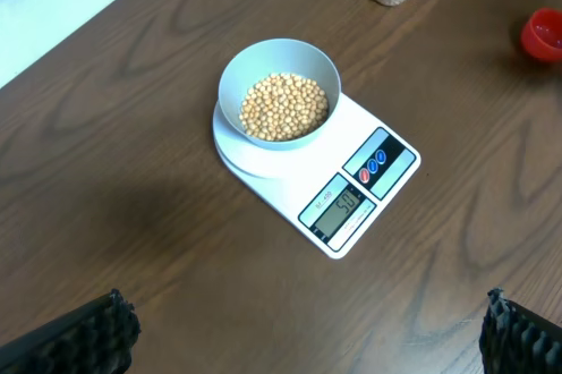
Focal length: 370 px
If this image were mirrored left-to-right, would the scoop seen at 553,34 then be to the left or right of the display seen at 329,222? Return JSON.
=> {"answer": "left"}
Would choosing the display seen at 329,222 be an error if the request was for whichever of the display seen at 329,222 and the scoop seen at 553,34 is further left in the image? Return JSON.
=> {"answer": "no"}
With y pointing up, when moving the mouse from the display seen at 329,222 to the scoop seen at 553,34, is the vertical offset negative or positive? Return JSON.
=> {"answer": "positive"}
